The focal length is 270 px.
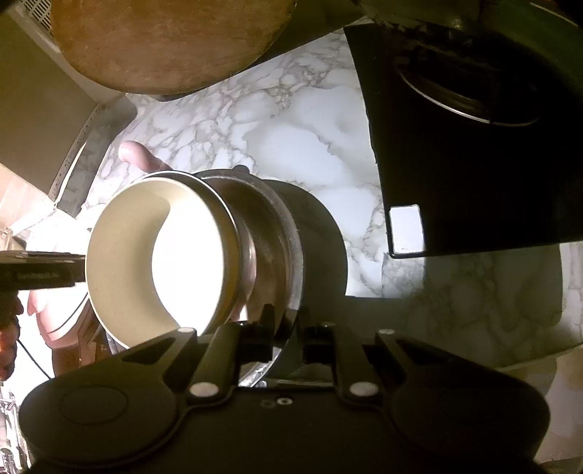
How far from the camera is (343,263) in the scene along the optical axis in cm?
21.2

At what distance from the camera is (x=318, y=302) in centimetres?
20.7

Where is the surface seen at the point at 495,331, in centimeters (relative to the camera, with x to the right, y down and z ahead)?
(15.5, 6.3, 15.1)

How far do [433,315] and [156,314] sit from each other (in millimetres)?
195

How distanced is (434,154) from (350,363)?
0.724 ft

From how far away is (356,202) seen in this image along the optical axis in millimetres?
229

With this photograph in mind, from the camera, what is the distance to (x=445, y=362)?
2.54 inches

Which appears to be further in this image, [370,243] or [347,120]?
[347,120]

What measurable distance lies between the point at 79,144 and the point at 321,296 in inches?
20.79

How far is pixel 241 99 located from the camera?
1.127 feet

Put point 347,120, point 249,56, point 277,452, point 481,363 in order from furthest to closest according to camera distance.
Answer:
point 249,56 → point 347,120 → point 481,363 → point 277,452

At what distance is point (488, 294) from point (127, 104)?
0.647 meters

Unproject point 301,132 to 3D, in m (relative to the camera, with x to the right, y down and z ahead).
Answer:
(0.016, -0.126, 0.281)

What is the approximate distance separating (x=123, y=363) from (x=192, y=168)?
295mm

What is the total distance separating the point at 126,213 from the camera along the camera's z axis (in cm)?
16.0

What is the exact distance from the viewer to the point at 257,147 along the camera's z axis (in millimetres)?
293

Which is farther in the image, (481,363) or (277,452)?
(481,363)

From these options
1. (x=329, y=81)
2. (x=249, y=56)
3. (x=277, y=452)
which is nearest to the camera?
(x=277, y=452)

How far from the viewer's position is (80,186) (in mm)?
392

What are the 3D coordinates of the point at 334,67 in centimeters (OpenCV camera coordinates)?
(6.6, -24.9, 31.5)

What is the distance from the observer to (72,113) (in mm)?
365

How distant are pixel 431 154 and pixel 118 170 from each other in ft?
1.496
